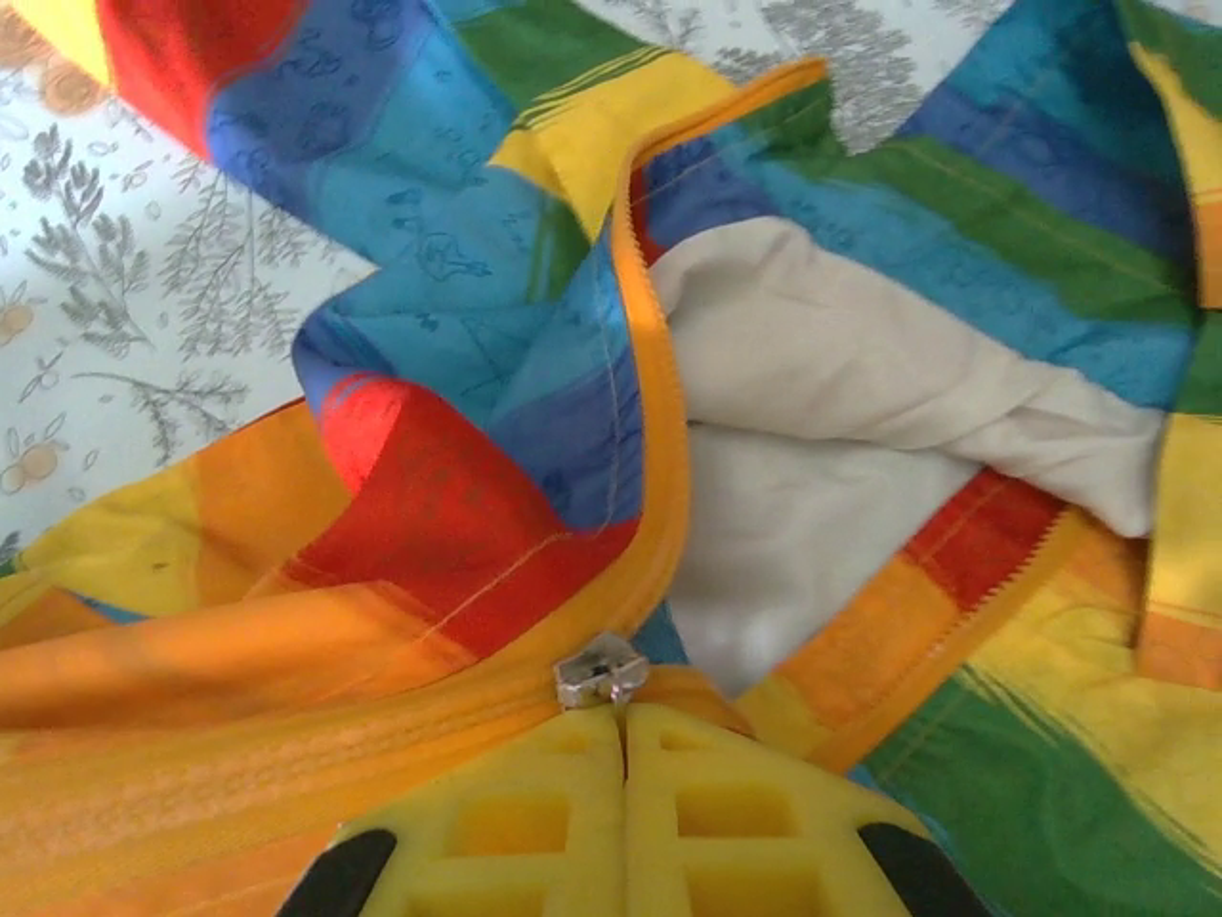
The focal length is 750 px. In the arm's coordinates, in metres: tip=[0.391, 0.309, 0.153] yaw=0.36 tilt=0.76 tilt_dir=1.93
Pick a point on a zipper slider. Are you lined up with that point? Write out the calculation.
Zipper slider: at (602, 669)
Going straight down, the gripper lands at: (624, 724)
Gap right in the image ~ -0.003 m
Gap up in the image ~ 0.009 m
Image right, in the arm's axes = (cos(yaw), sin(yaw)) = (cos(0.36), sin(0.36)) = (0.936, 0.352)
Image up, in the arm's axes = (-sin(yaw), cos(yaw)) = (-0.352, 0.936)
Move = gap right * image right + gap up * image up = -0.003 * (0.936, 0.352) + 0.009 * (-0.352, 0.936) = (-0.006, 0.007) m
New position = tip + move = (0.391, 0.309) + (-0.006, 0.007) = (0.385, 0.316) m
Length of the move = sqrt((-0.006)**2 + 0.007**2) = 0.009 m
Lined up (within 0.02 m)? 0.009 < 0.02, so yes
